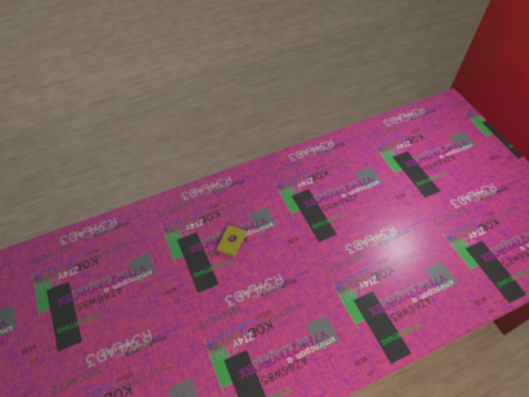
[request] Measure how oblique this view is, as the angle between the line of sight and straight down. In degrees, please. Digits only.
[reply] 34
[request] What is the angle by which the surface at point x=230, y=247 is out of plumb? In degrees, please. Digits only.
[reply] 89
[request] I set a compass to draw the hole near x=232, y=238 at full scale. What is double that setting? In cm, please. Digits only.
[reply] 2.2
